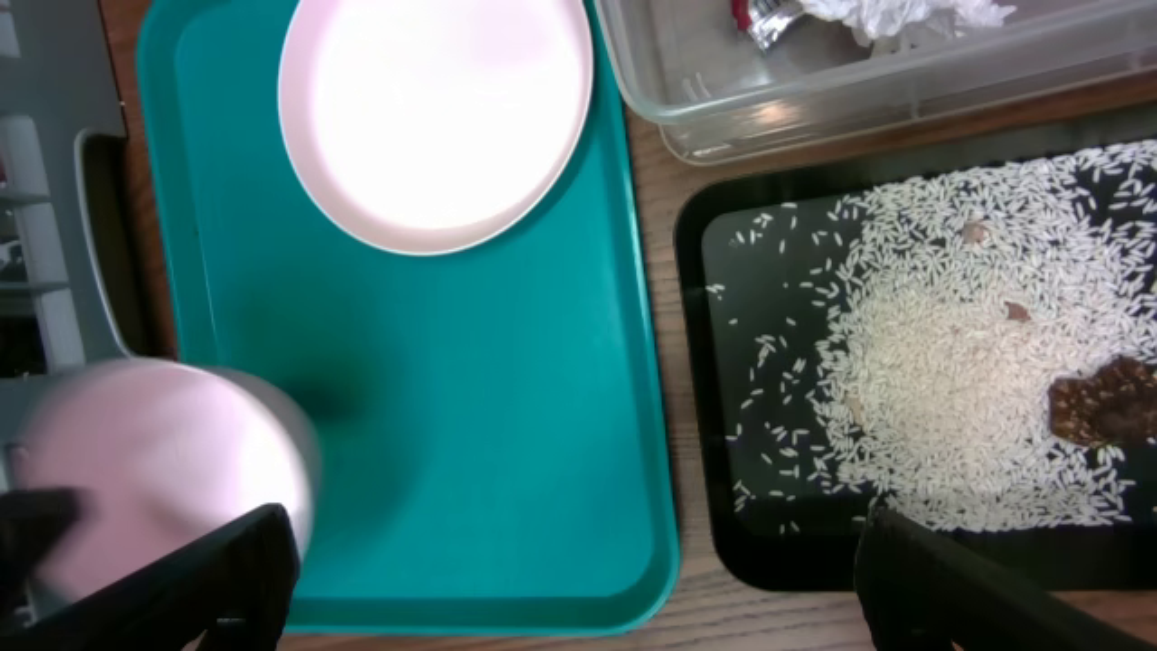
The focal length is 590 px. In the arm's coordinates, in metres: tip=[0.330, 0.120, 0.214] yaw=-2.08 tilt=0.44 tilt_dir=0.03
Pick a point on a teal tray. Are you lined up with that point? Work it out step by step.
Teal tray: pixel (463, 360)
Spot straight below the gripper: (674, 366)
Error right in the image: about -0.120 m
Error up in the image: about -0.002 m
Image right, in the arm's axes = (cos(yaw), sin(yaw)) = (cos(-2.08), sin(-2.08)) = (-0.487, -0.873)
Image up, in the arm's axes = (-sin(yaw), cos(yaw)) = (0.873, -0.487)
Move = error right * image right + error up * image up = -0.120 * (-0.487, -0.873) + (-0.002) * (0.873, -0.487) = (0.057, 0.106) m
Target = tip + move = (0.330, 0.120) + (0.057, 0.106) = (0.387, 0.226) m
Length of the move = sqrt(0.057^2 + 0.106^2) = 0.120 m
Lined up (within 0.02 m)? 0.120 >= 0.02, so no
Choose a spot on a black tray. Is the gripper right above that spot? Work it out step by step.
Black tray: pixel (1071, 557)
Spot straight below the gripper: (674, 366)
Error right in the image: about 0.181 m
Error up in the image: about -0.081 m
Image right, in the arm's axes = (cos(yaw), sin(yaw)) = (cos(-2.08), sin(-2.08)) = (-0.487, -0.873)
Image up, in the arm's axes = (-sin(yaw), cos(yaw)) = (0.873, -0.487)
Move = error right * image right + error up * image up = 0.181 * (-0.487, -0.873) + (-0.081) * (0.873, -0.487) = (-0.159, -0.119) m
Target = tip + move = (0.330, 0.120) + (-0.159, -0.119) = (0.171, 0.001) m
Length of the move = sqrt((-0.159)^2 + (-0.119)^2) = 0.199 m
Lined up (within 0.02 m)? 0.199 >= 0.02, so no
